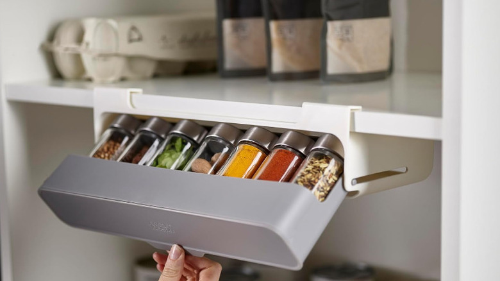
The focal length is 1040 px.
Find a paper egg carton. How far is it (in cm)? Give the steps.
Position in the image: (133, 46)
Opposite edges: (45, 49), (216, 37)
Span in pixels = sqrt((216 - 45)^2 + (49 - 37)^2) = 171 px
True span ≈ 24.1 cm
Distance = focal length * true span / span in pixels = 1040 * 24.1 / 171 = 146.6 cm
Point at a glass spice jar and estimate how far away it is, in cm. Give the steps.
Position in the image: (322, 167)
Opposite edges: (312, 192), (334, 136)
Span in pixels = sqrt((334 - 312)^2 + (192 - 136)^2) = 60 px
True span ≈ 6.3 cm
Distance = focal length * true span / span in pixels = 1040 * 6.3 / 60 = 109.2 cm
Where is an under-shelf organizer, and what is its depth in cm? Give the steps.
Position in the image: (218, 197)
Opposite edges: (39, 190), (430, 171)
Span in pixels = sqrt((430 - 39)^2 + (190 - 171)^2) = 391 px
True span ≈ 42.4 cm
Distance = focal length * true span / span in pixels = 1040 * 42.4 / 391 = 112.8 cm
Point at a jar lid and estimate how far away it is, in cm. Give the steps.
Position in the image: (259, 137)
Opposite edges: (243, 134), (275, 141)
Span in pixels = sqrt((275 - 243)^2 + (141 - 134)^2) = 33 px
True span ≈ 3.7 cm
Distance = focal length * true span / span in pixels = 1040 * 3.7 / 33 = 116.6 cm
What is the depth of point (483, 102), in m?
1.014
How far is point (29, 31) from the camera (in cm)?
141.3
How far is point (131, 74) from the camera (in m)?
1.487
